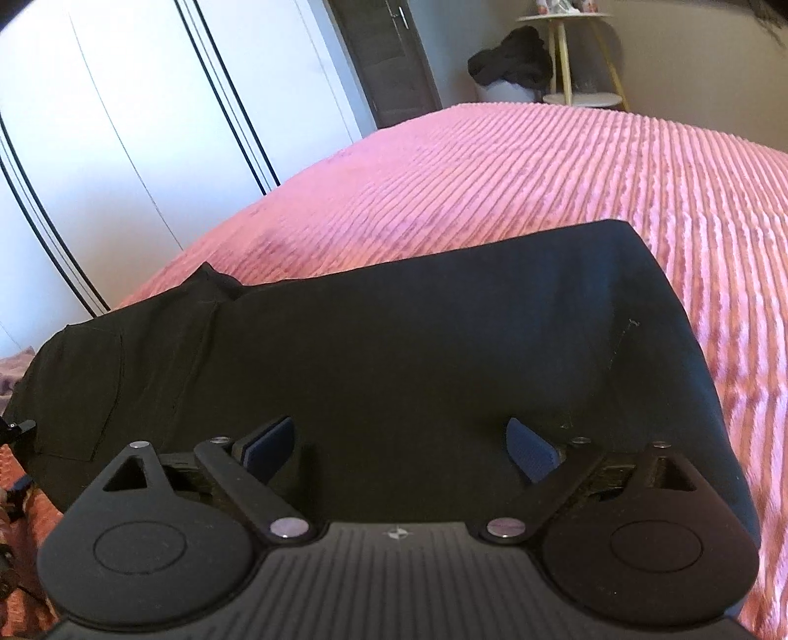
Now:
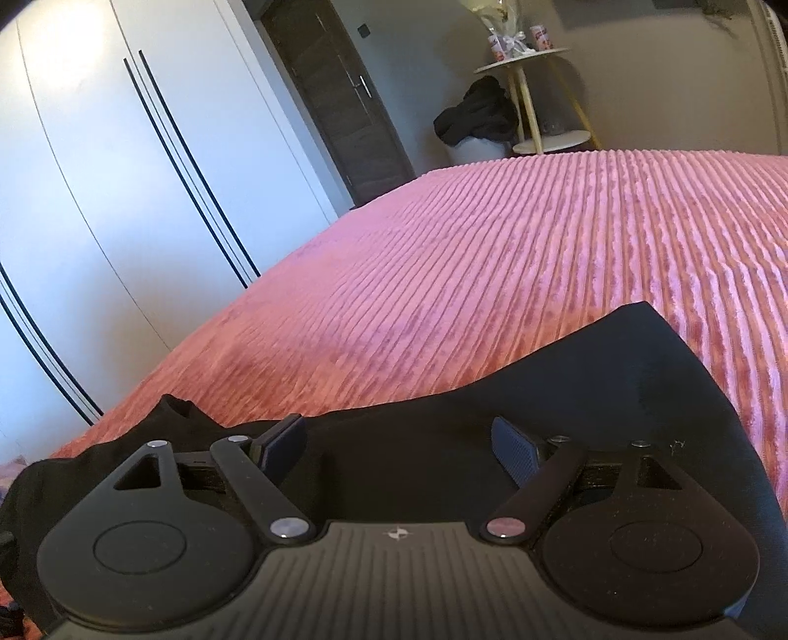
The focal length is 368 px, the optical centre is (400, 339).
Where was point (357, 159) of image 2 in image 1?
[385, 86]
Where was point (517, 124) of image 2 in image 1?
[550, 76]
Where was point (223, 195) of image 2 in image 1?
[252, 106]
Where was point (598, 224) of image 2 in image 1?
[602, 166]
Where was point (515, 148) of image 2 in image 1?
[545, 98]
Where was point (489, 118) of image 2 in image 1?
[523, 66]
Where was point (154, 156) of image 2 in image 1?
[186, 66]
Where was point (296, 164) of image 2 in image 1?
[327, 84]
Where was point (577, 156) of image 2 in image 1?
[598, 112]
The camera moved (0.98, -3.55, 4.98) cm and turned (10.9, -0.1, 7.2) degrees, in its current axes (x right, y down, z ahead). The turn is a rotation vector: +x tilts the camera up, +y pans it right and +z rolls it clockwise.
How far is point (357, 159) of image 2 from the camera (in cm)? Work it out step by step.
Match in image 1: (385, 86)
Lens distortion: too large to triangulate
Depth ≈ 252.6 cm
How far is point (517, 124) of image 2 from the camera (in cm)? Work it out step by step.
Match in image 1: (550, 76)
Lens distortion: too large to triangulate
Depth ≈ 144.9 cm
